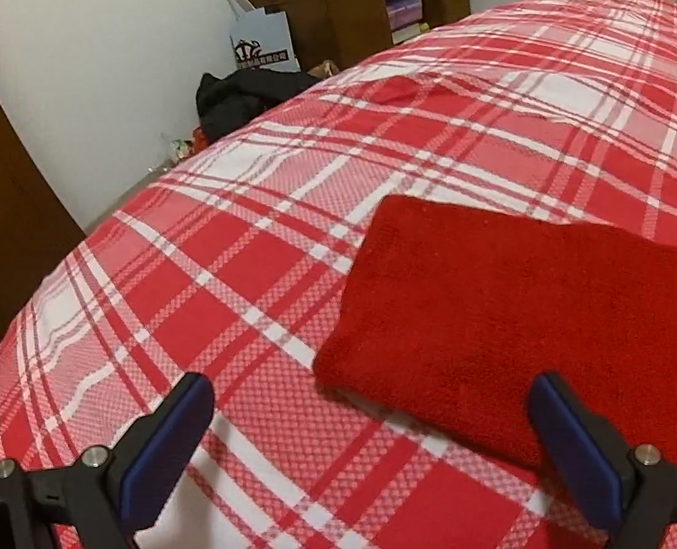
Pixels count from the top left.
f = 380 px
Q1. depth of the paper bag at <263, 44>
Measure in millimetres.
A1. 1441 millimetres

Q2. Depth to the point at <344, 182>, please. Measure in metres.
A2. 0.196 metres

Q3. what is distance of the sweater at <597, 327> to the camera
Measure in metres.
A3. 0.106 metres

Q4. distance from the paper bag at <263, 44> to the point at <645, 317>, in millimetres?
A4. 1757 millimetres

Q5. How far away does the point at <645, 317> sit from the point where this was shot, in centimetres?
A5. 10.3 centimetres

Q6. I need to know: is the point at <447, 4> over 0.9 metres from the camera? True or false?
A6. true

